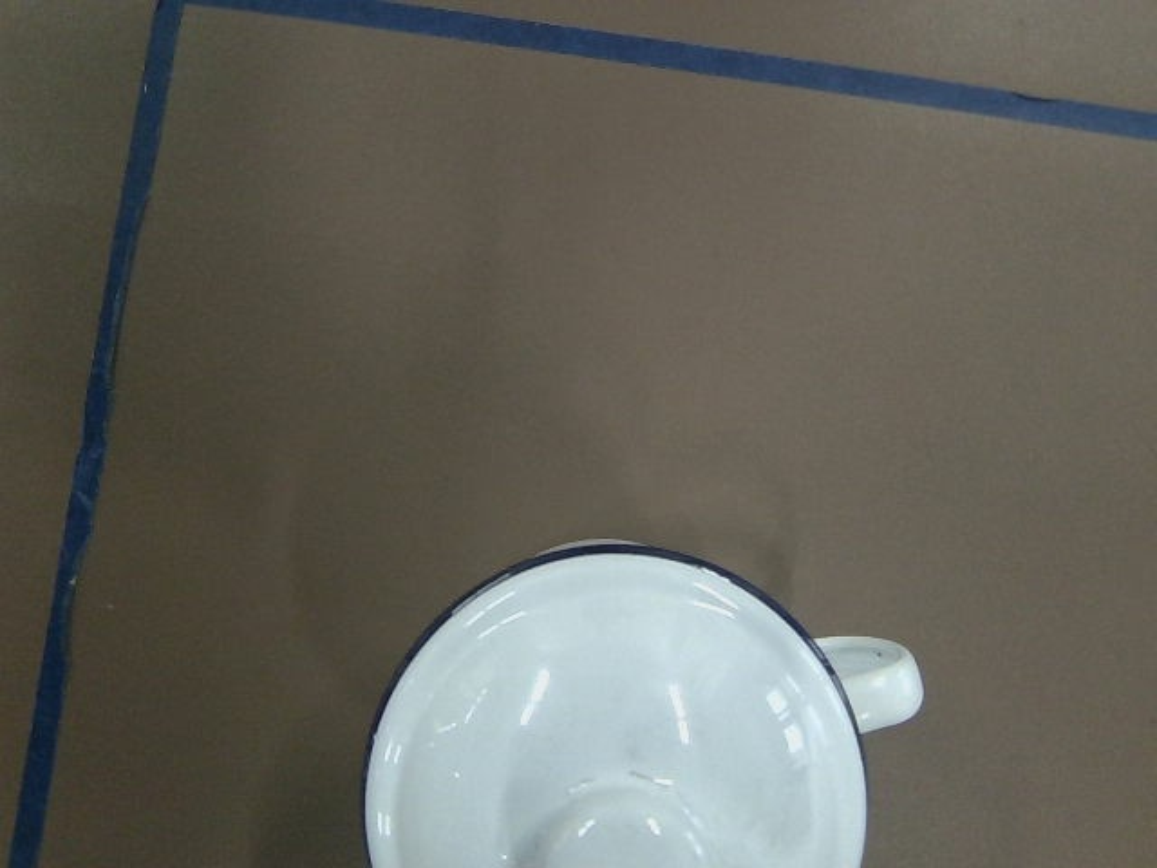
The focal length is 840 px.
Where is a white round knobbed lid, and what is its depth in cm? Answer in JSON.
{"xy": [653, 745], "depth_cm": 18.0}
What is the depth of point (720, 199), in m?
0.29
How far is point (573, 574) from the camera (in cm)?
17.9
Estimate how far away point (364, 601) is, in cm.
28.4
